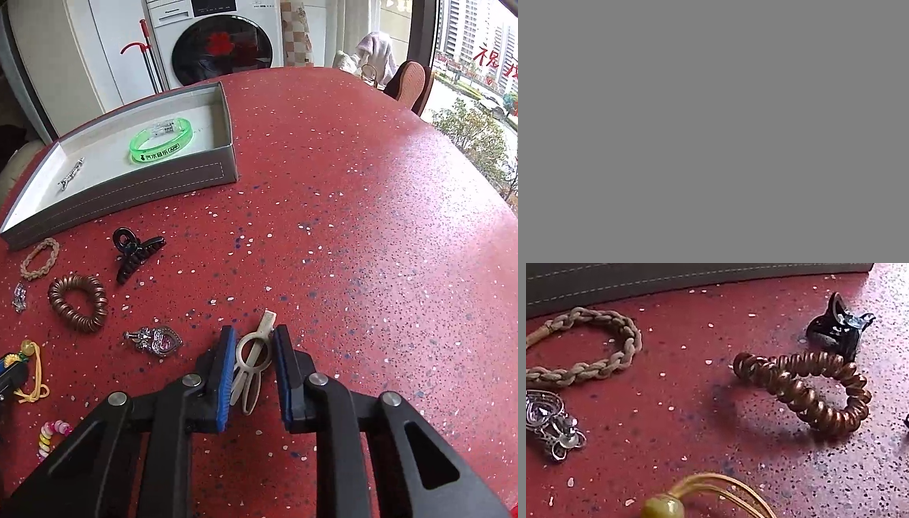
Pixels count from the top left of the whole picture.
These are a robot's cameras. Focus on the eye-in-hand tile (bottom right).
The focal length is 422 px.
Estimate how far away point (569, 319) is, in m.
0.189
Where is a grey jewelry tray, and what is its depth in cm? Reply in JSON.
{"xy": [634, 271], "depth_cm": 19.6}
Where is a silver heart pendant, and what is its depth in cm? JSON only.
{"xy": [543, 417], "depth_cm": 15.6}
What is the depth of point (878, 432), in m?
0.170
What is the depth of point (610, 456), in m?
0.155
